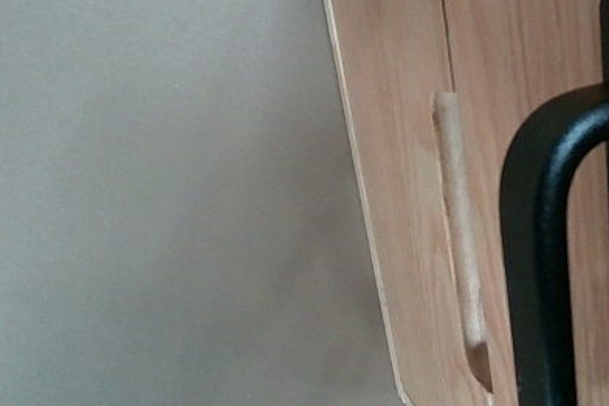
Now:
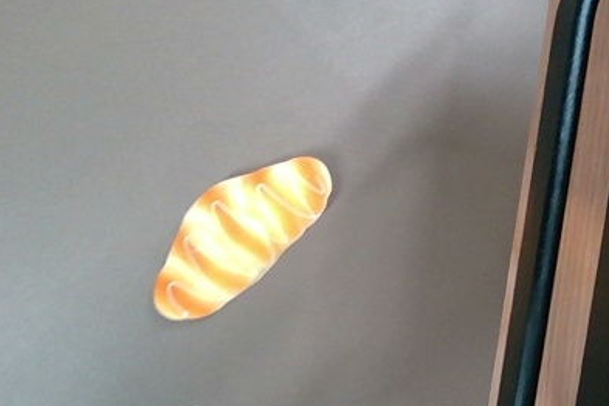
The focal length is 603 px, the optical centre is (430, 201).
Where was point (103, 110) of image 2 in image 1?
out of view
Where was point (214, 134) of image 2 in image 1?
out of view
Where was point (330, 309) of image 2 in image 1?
out of view
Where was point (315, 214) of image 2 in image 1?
out of view
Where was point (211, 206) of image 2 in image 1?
out of view
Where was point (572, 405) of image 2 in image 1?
moved
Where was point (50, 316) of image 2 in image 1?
out of view
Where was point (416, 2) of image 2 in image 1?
out of view
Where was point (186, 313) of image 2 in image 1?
out of view
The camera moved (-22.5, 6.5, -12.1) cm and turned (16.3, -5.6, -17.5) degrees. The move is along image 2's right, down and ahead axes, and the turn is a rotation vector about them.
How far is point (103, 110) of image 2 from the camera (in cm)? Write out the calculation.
Match in image 1: out of view, so can't triangulate
Estimated depth: about 37.3 cm
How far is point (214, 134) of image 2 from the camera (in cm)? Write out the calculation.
Match in image 1: out of view, so can't triangulate
Estimated depth: about 38.9 cm
